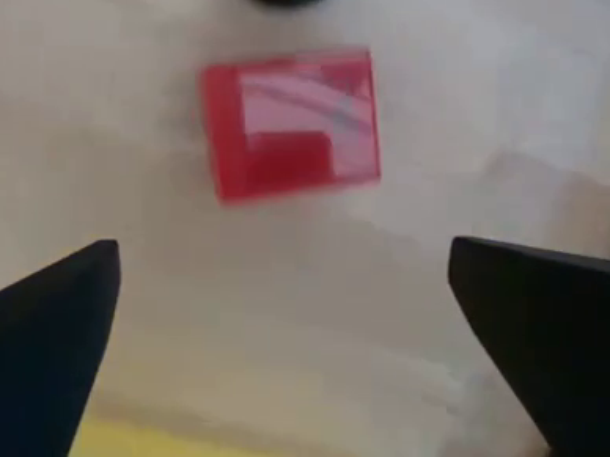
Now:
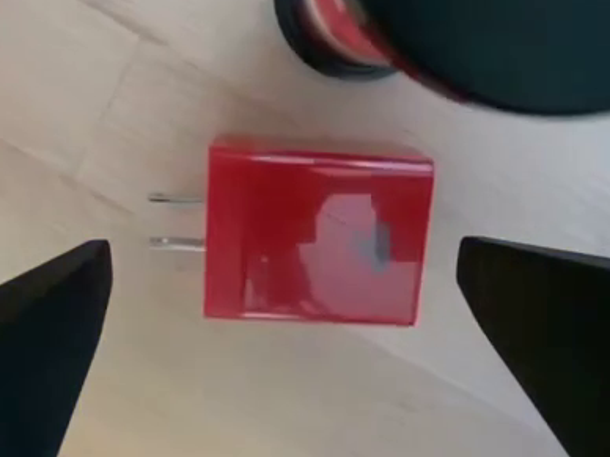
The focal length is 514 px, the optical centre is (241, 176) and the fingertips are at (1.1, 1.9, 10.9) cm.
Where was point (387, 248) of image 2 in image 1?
[349, 121]
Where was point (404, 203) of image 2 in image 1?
[354, 82]
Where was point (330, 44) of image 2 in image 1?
out of view
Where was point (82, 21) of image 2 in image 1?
out of view
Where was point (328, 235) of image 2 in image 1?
[305, 119]
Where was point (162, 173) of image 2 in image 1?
[164, 109]
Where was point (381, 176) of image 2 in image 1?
[331, 66]
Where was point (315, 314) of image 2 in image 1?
[307, 184]
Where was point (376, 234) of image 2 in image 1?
[339, 111]
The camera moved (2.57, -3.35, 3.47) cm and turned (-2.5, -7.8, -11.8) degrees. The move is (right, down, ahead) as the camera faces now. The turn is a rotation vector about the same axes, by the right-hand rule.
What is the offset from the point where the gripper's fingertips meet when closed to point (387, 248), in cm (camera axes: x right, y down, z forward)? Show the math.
In image 1: (349, 121)
Lens distortion: small
Corrected for the turn = (349, 121) rotated by (2.5, 7.8, 11.8) degrees = (437, 127)
Shift in y = 127 − 248 = -121 px
Pixels from centre = 127 − 176 = -49 px
Depth = (focal length × move down − pixels from centre × move ahead) ÷ shift = (514 × (-3.35) − (-49) × 3.47) ÷ (-121) = (-1721.9 − (-170.03)) ÷ (-121) = -1551.87 ÷ (-121) = 12.8 cm
Right of the camera = (x − centre x) × depth ÷ focal length = (387 − 241) × 12.8 ÷ 514 = 3.6 cm
Down from the camera = (y − centre y) × depth ÷ focal length = (248 − 176) × 12.8 ÷ 514 = 1.8 cm
From the fingertips = (right, down, depth) − fingertips = (3.6, 1.8, 12.8) − (1.1, 1.9, 10.9) = (2.5, -0.1, 1.9) cm
Is that point where the fingertips would close? no
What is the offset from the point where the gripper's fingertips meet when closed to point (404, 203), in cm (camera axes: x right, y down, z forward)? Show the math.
In image 1: (354, 82)
Lens distortion: small
Corrected for the turn = (354, 82) rotated by (2.5, 7.8, 11.8) degrees = (451, 88)
Shift in y = 88 − 203 = -115 px
Pixels from centre = 88 − 176 = -88 px
Depth = (focal length × move down − pixels from centre × move ahead) ÷ shift = (514 × (-3.35) − (-88) × 3.47) ÷ (-115) = (-1721.9 − (-305.36)) ÷ (-115) = -1416.54 ÷ (-115) = 12.3 cm
Right of the camera = (x − centre x) × depth ÷ focal length = (404 − 241) × 12.3 ÷ 514 = 3.9 cm
Down from the camera = (y − centre y) × depth ÷ focal length = (203 − 176) × 12.3 ÷ 514 = 0.6 cm
From the fingertips = (right, down, depth) − fingertips = (3.9, 0.6, 12.3) − (1.1, 1.9, 10.9) = (2.8, -1.3, 1.4) cm
Is that point where the fingertips would close? no
